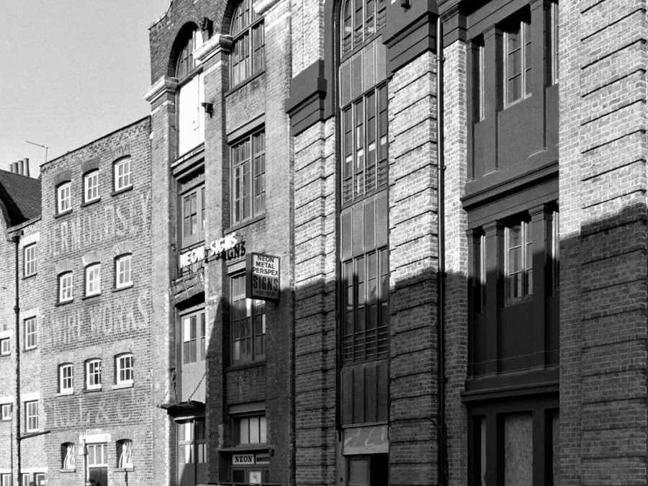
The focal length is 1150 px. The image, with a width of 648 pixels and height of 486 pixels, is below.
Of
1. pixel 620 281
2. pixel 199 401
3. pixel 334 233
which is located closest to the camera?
pixel 620 281

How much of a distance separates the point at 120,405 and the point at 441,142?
52.3 feet

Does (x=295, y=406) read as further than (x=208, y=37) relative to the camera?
No

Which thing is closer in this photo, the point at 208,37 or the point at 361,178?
the point at 361,178

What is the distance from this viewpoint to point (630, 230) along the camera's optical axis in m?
17.1

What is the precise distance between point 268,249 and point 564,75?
10.9 m

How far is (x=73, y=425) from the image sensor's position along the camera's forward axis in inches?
1406

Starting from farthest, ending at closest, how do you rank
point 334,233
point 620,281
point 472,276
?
1. point 334,233
2. point 472,276
3. point 620,281

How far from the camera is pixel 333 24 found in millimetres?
26316

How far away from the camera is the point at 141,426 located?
32.9m

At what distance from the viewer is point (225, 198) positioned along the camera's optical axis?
30105 mm

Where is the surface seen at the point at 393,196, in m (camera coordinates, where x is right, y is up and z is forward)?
(1.39, 0.94, 23.06)

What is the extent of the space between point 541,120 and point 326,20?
825cm

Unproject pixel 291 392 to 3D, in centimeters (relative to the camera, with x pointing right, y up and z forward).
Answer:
(-74, -347, 2648)

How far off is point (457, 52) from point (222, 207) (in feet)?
33.0

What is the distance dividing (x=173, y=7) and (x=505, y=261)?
1708 cm

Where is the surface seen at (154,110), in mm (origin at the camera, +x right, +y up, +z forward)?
(-5032, 3929, 34181)

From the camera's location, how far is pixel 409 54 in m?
22.8

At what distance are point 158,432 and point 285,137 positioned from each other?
9.86 meters

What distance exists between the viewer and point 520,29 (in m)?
20.7

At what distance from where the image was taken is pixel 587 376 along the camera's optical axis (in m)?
17.6

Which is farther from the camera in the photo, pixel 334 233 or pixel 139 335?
pixel 139 335

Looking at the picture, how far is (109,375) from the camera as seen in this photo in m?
34.5
